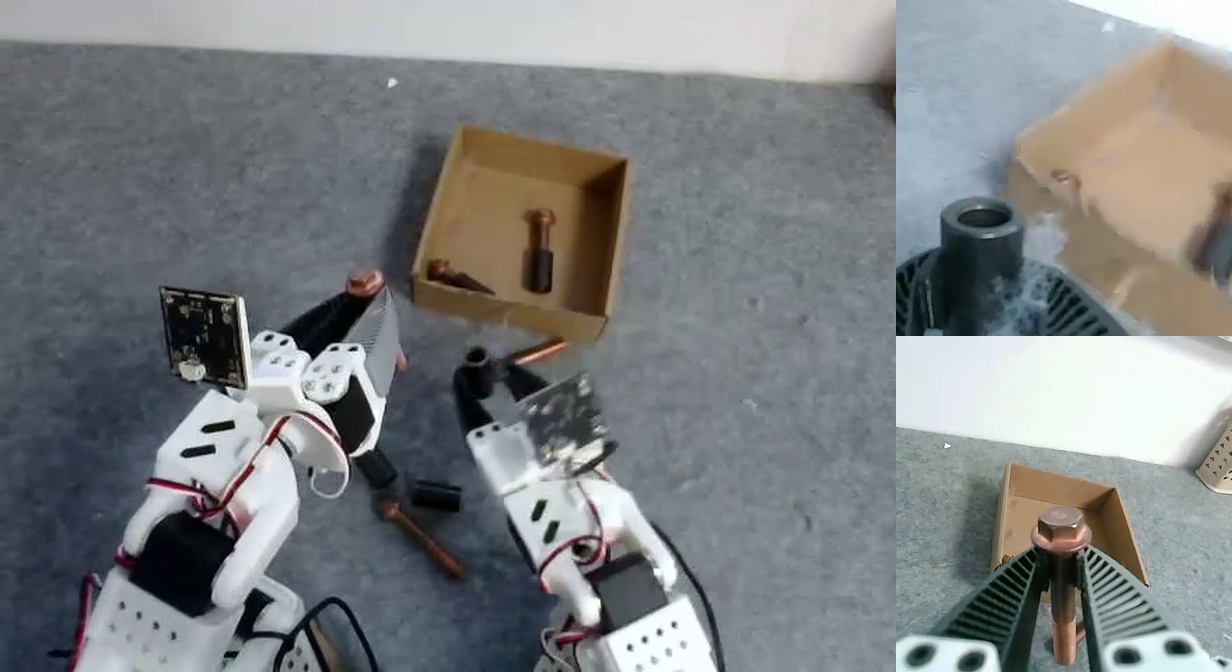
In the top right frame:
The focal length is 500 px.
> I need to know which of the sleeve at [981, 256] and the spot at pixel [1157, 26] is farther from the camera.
The spot at pixel [1157, 26] is the farther one.
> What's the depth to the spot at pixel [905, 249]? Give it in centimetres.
Depth: 24.1 centimetres.
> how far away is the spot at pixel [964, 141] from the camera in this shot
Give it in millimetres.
Roughly 309 millimetres from the viewpoint.
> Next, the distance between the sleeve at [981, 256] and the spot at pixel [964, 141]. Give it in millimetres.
Around 214 millimetres.
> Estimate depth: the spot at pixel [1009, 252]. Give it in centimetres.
That's 10.4 centimetres.
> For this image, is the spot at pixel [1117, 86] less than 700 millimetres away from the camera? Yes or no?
yes
